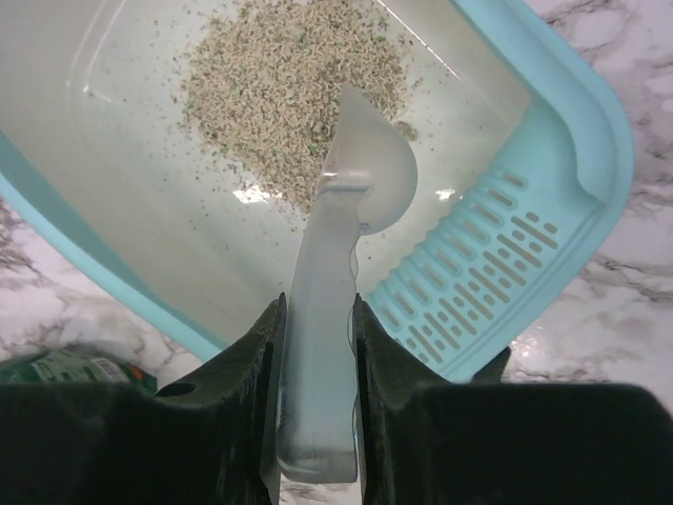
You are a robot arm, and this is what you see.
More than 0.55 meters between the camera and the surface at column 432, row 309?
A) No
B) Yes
A) No
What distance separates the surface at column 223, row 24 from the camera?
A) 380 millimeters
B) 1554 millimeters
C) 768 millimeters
A) 380 millimeters
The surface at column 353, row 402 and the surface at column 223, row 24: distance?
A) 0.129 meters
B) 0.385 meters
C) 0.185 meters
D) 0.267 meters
B) 0.385 meters
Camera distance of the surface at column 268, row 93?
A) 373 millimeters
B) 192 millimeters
A) 373 millimeters
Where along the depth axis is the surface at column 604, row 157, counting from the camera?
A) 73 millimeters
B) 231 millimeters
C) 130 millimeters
B) 231 millimeters
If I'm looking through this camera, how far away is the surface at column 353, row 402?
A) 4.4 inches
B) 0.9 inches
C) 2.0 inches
A) 4.4 inches
